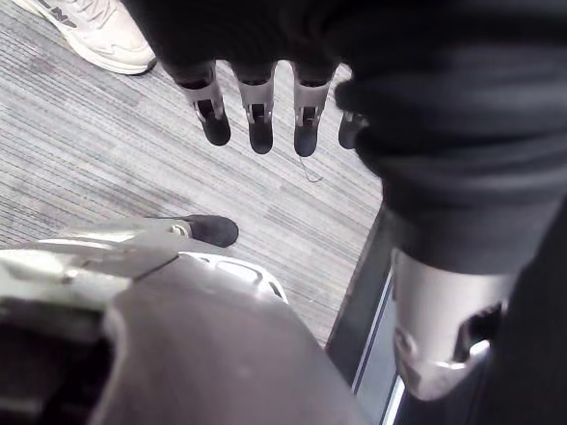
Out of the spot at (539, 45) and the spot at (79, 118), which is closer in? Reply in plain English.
Between the spot at (539, 45) and the spot at (79, 118), the lens is nearest to the spot at (539, 45).
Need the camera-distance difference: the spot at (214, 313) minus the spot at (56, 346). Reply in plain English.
The camera's distance to the spot at (214, 313) is greater than its distance to the spot at (56, 346) by 2.9 cm.
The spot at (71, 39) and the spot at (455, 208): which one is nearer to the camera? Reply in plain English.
Of the spot at (71, 39) and the spot at (455, 208), nearest the camera position is the spot at (455, 208).
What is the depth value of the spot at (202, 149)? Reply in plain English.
The depth of the spot at (202, 149) is 59.6 cm.
